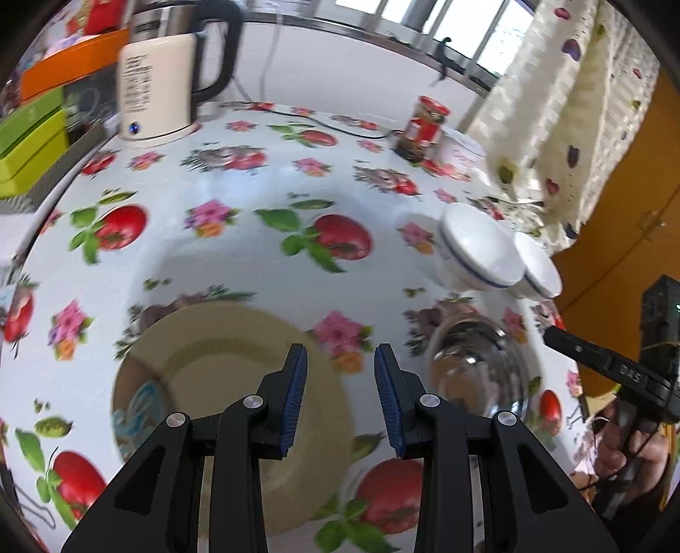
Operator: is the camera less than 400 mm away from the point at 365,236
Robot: yes
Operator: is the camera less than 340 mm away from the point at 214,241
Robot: yes
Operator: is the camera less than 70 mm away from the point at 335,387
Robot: no
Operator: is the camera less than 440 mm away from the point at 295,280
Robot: yes
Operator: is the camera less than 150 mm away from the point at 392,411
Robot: yes
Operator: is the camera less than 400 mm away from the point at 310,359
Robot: yes
